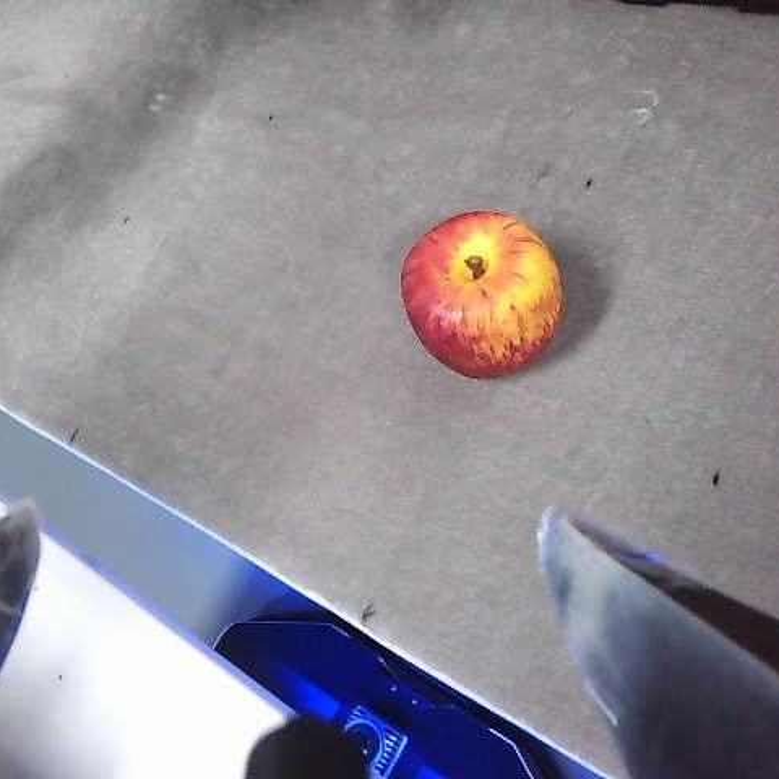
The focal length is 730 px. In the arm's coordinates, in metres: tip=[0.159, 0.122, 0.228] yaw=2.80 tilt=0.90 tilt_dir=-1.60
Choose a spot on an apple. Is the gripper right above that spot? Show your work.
Apple: at (482, 296)
Spot straight below the gripper: (470, 667)
Gap right in the picture ≈ 0.029 m
Gap up in the picture ≈ 0.141 m
Picture right, in the arm's axes = (cos(yaw), sin(yaw)) = (cos(2.80), sin(2.80)) = (-0.942, 0.335)
Picture up, in the arm's axes = (-sin(yaw), cos(yaw)) = (-0.335, -0.942)
Move = gap right * picture right + gap up * picture up = 0.029 * (-0.942, 0.335) + 0.141 * (-0.335, -0.942) = (-0.075, -0.123) m
New position = tip + move = (0.159, 0.122) + (-0.075, -0.123) = (0.084, -0.001) m
Length of the move = sqrt((-0.075)^2 + (-0.123)^2) = 0.144 m
Lined up (within 0.02 m)? 0.144 >= 0.02, so no
